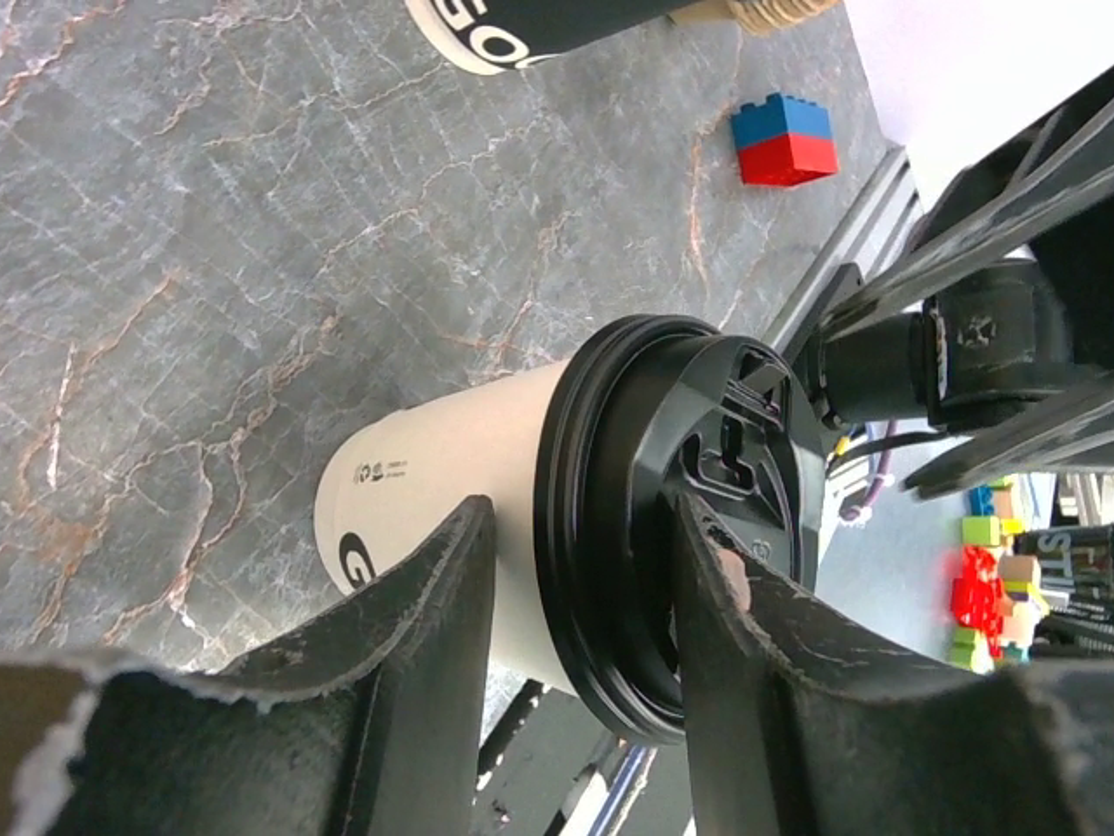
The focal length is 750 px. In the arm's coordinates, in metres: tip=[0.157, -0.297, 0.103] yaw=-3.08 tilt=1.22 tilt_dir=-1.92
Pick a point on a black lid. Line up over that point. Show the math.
Black lid: at (679, 408)
Where the gripper would land: (337, 524)
Offset right in the picture ≈ 0.004 m
Offset up in the picture ≈ 0.019 m
Picture right, in the arm's axes = (cos(yaw), sin(yaw)) = (cos(-3.08), sin(-3.08)) = (-0.998, -0.062)
Picture up, in the arm's axes = (-sin(yaw), cos(yaw)) = (0.062, -0.998)
Move = offset right × picture right + offset up × picture up = 0.004 × (-0.998, -0.062) + 0.019 × (0.062, -0.998) = (-0.003, -0.019) m
Goal = tip + move = (0.157, -0.297) + (-0.003, -0.019) = (0.154, -0.316) m
Length of the move = √((-0.003)² + (-0.019)²) = 0.019 m
Lined up before the move (within 0.02 m)? 0.019 < 0.02, so yes
